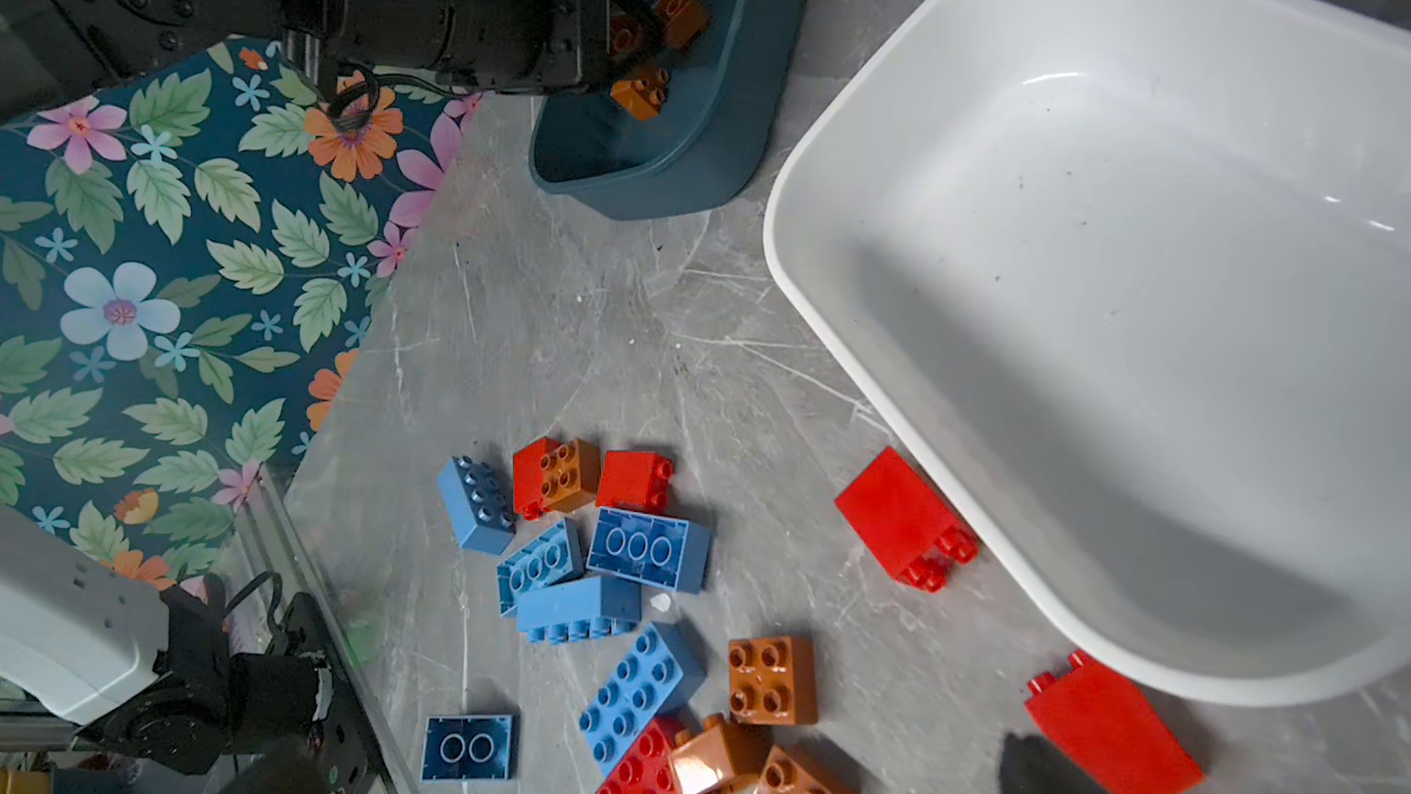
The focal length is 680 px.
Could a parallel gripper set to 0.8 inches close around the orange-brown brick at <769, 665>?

No

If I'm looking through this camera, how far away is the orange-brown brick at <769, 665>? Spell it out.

Eleven inches

